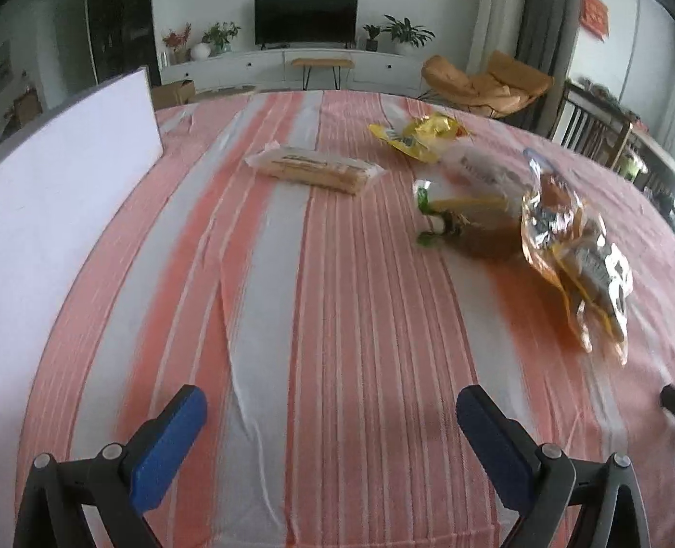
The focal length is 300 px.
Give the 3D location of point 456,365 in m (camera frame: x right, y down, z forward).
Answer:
(0.053, 0.039, 0.119)

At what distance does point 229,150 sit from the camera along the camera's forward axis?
240 millimetres

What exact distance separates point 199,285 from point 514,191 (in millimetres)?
217

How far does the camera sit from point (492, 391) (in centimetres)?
11.1

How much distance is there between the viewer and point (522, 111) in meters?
1.72

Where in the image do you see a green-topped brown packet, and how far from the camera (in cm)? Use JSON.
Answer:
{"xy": [464, 222], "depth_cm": 15.5}

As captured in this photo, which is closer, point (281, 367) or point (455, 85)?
point (281, 367)

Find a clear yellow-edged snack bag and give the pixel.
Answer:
[575, 255]

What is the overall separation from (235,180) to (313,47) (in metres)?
2.53

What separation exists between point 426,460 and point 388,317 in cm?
6.5

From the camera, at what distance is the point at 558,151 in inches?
15.21

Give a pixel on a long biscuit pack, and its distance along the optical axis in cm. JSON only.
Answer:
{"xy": [313, 168], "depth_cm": 19.5}

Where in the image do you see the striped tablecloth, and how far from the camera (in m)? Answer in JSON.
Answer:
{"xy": [326, 283], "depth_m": 0.144}

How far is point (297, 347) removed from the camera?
0.12 metres

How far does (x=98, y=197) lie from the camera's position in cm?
15.3

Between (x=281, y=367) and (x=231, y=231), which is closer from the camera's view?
(x=281, y=367)

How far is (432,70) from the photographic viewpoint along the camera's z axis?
1.45m

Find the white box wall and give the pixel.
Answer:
(37,201)

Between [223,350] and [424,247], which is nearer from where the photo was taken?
[223,350]

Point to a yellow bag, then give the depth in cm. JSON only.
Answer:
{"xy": [417, 133], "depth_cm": 23.9}

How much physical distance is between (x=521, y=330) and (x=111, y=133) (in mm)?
295

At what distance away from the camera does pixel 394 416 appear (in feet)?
0.34

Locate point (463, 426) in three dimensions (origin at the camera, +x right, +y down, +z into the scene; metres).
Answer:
(0.048, 0.056, 0.093)
